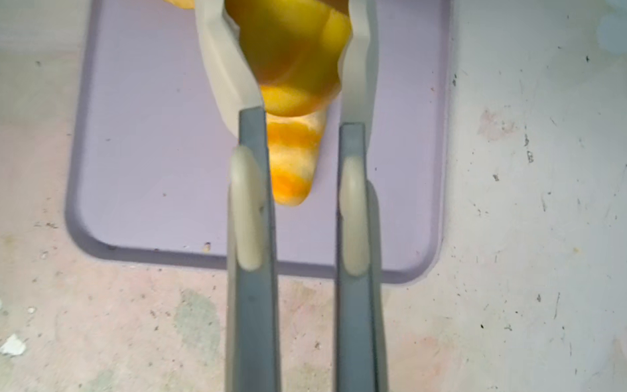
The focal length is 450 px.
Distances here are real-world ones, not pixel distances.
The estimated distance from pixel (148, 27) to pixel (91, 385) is 9.6 in.
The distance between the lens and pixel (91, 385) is 12.4 in.
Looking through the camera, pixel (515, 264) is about 13.9 in away.
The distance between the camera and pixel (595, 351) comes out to 14.1 in.
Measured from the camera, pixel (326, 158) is 13.3 in away.
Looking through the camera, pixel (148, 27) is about 12.9 in away.
